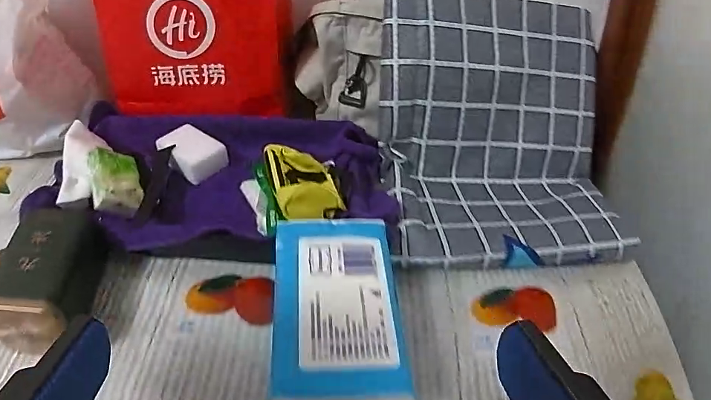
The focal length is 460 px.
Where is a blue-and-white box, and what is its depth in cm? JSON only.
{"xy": [338, 346], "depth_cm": 28.0}
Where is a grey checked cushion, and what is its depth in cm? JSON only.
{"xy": [487, 81], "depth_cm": 45.8}
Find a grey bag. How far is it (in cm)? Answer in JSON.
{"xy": [338, 61], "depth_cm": 53.1}
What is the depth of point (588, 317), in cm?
35.0
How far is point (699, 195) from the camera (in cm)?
41.4
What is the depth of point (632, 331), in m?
0.332
